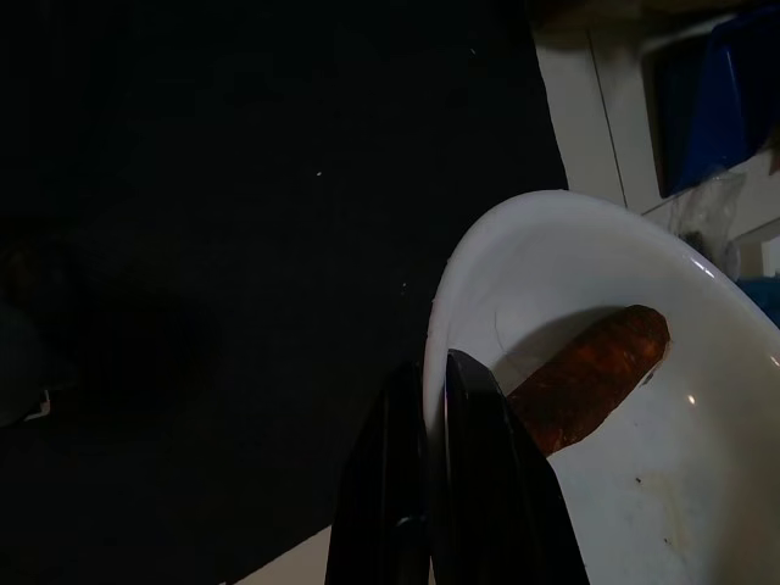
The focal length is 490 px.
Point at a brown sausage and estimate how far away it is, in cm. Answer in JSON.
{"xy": [591, 372], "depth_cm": 13.6}
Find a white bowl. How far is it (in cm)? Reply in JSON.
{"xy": [634, 489], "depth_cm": 15.2}
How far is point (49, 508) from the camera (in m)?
0.511
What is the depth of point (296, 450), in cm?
61.0
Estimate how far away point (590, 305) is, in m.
0.162
